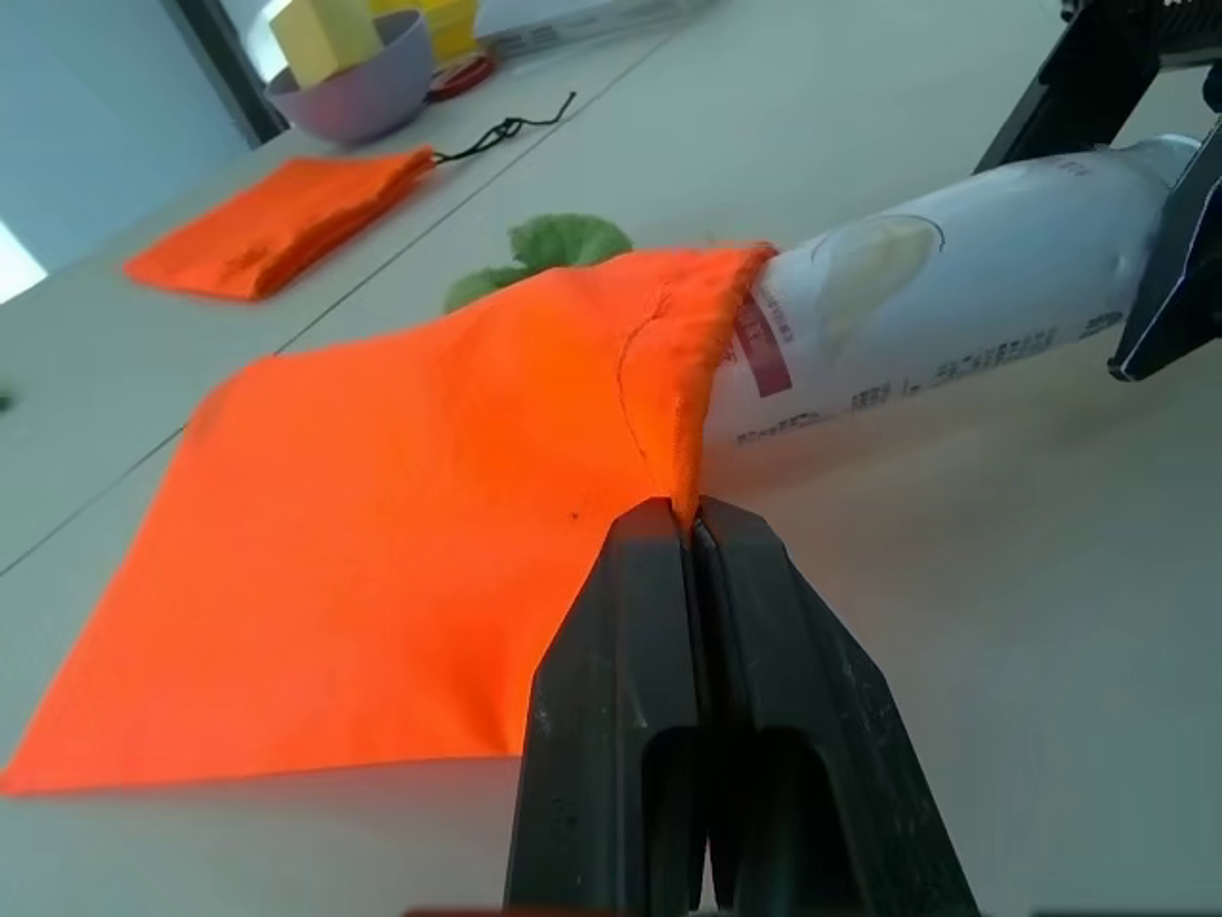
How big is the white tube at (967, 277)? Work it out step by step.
Real size ≈ 8.6 cm
Opposite edges: (725, 358), (1160, 213)
Size in pixels = sqrt((1160 - 725)^2 + (358 - 213)^2) = 459 px
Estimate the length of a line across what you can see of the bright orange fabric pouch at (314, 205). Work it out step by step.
Real size ≈ 15.8 cm
Opposite edges: (176, 291), (397, 155)
Size in pixels = sqrt((397 - 176)^2 + (291 - 155)^2) = 259 px
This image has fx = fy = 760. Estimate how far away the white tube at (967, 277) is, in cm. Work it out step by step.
Depth = focal length * real size / size in pixels = 760 * 8.6 / 459 = 14.2 cm
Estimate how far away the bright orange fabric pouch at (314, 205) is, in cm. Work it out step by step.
Depth = focal length * real size / size in pixels = 760 * 15.8 / 259 = 46.4 cm
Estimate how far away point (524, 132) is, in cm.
46.1
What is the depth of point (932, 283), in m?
0.141
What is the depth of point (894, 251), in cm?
14.4
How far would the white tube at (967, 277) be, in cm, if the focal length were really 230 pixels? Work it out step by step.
Depth = focal length * real size / size in pixels = 230 * 8.6 / 459 = 4.3 cm
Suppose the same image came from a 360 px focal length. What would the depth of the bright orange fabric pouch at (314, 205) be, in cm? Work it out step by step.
Depth = focal length * real size / size in pixels = 360 * 15.8 / 259 = 22.0 cm
